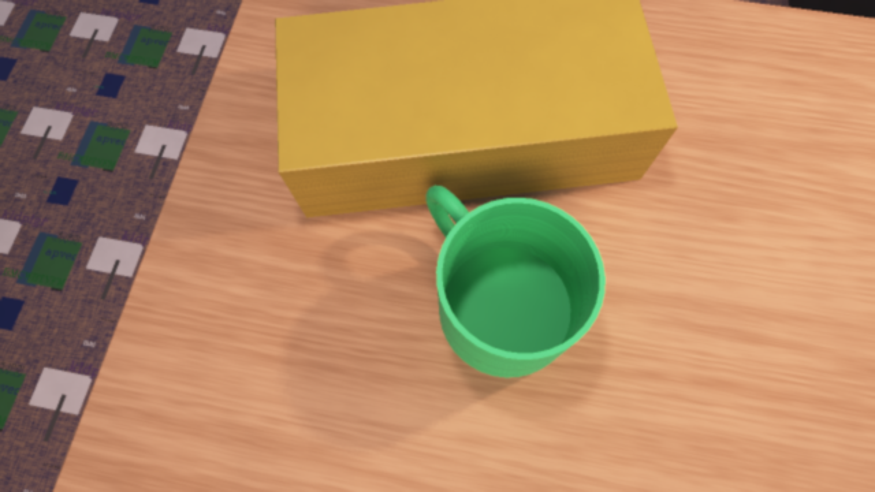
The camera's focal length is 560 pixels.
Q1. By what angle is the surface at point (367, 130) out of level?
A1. 0°.

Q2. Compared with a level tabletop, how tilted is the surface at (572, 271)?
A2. 90°.

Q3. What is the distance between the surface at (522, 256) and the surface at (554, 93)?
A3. 11 cm.

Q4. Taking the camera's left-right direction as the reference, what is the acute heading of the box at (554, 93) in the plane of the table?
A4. 7°.

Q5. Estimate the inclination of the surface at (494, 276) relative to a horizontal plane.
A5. 0°.

